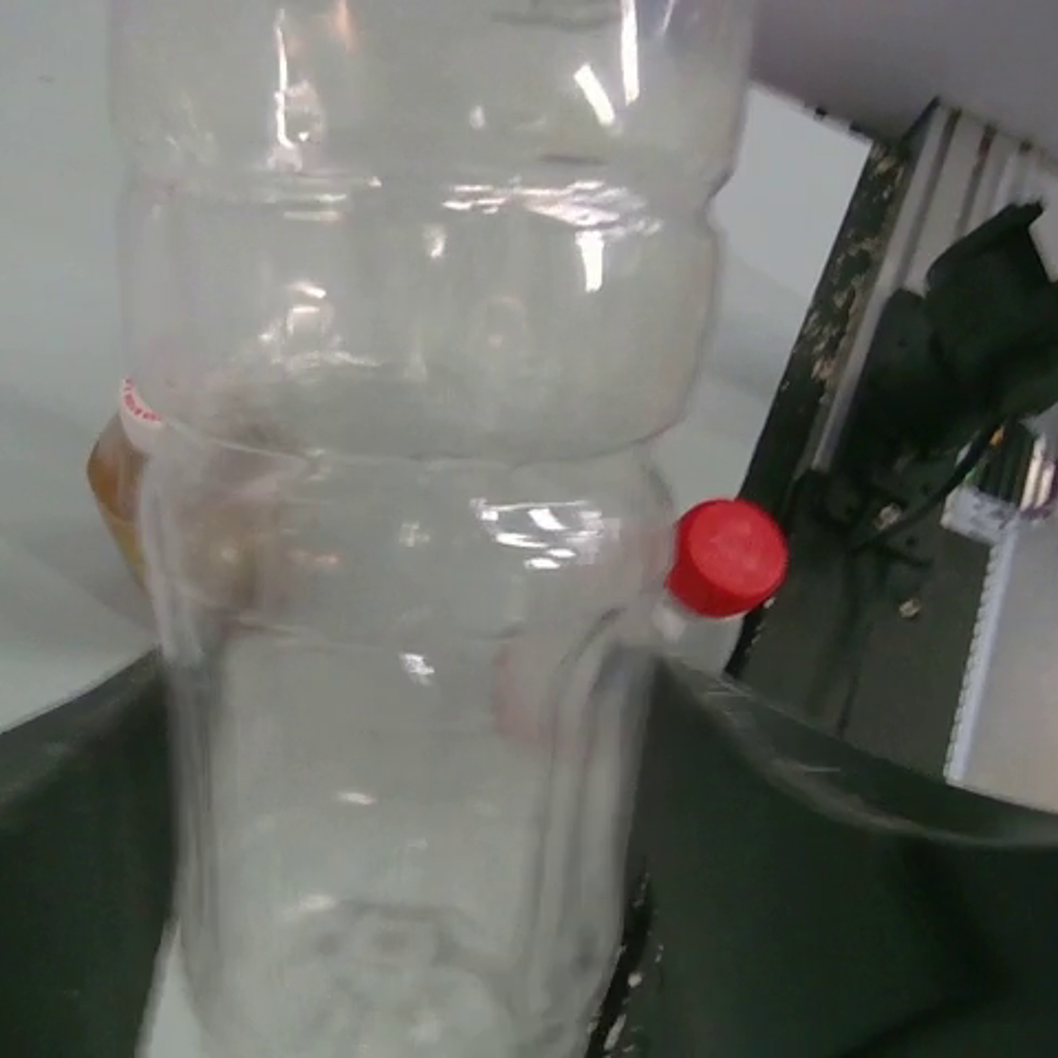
Is the 20 mm opening of the gripper too small for the red cap at pixel 732,552? Write 1 for yes and 0 for no. 1
Horizontally in the image, is the white cap at pixel 139,419 on the left or the right of the red cap at pixel 732,552? left
